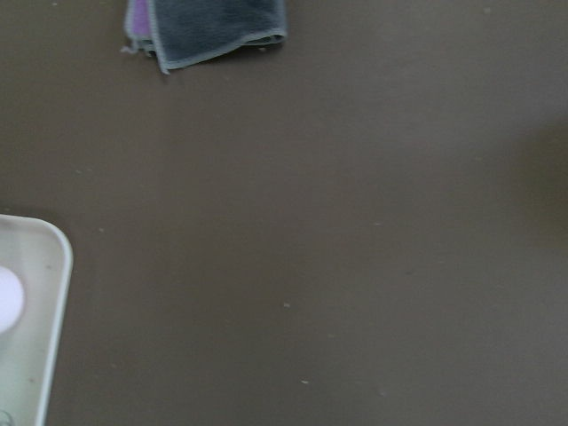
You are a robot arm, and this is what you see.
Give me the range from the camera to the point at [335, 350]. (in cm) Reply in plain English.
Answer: Close to 31.7 cm.
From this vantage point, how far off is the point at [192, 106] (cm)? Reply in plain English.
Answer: The camera is 33.9 cm from the point at [192, 106].
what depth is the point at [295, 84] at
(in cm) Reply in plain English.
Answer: 33.4 cm from the camera.
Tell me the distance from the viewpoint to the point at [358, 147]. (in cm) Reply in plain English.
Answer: About 32.7 cm.
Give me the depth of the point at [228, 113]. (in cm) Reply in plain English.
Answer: The depth is 33.6 cm.
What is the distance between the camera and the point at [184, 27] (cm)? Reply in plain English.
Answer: About 33.5 cm from the camera.
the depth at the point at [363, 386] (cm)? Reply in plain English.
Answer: Estimated at 31.4 cm.
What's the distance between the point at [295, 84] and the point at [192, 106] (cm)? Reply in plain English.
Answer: That's roughly 8.7 cm.
